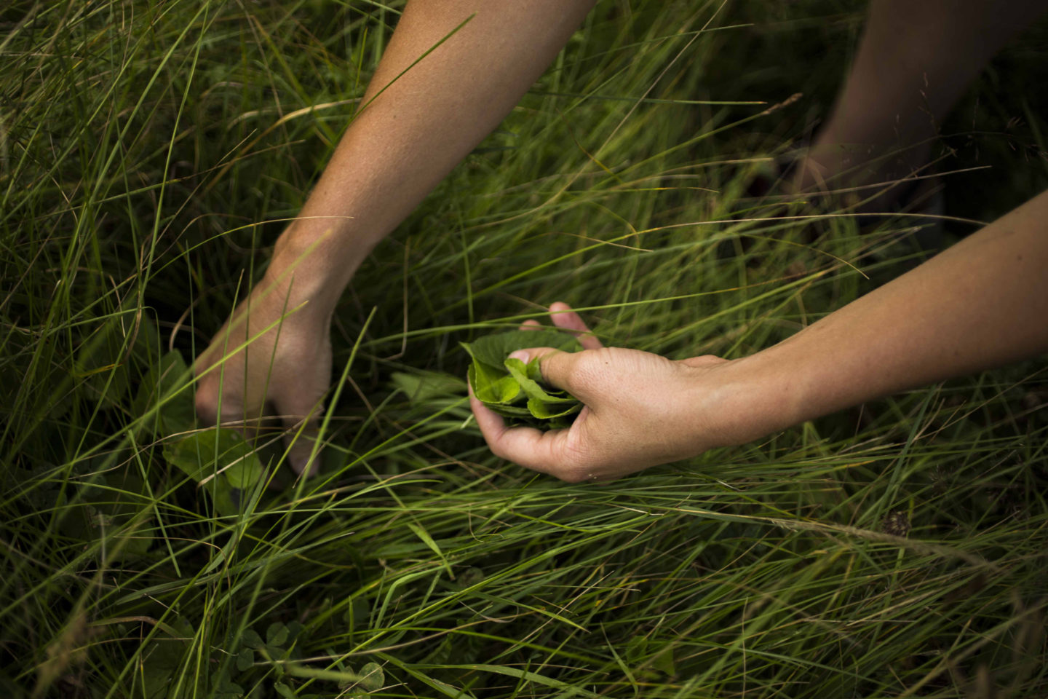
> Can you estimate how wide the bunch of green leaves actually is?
Probably around 7.5 centimeters.
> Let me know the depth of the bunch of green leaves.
It's roughly 41.3 centimeters from the lens.
